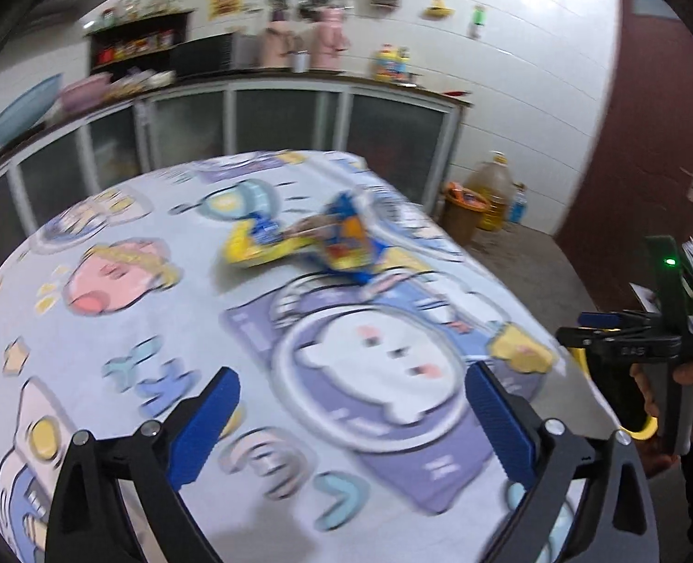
Of the cartoon-print tablecloth seen at (121, 335) and point (335, 48), the one farther from the camera is point (335, 48).
Of point (302, 418) and point (219, 307), the one farther from the camera is point (219, 307).
Of point (440, 59) and point (454, 486), the one farther from the camera is point (440, 59).
Point (548, 273) sits 141 centimeters from the camera.
The distance from the camera to point (260, 52) is 121 centimeters.
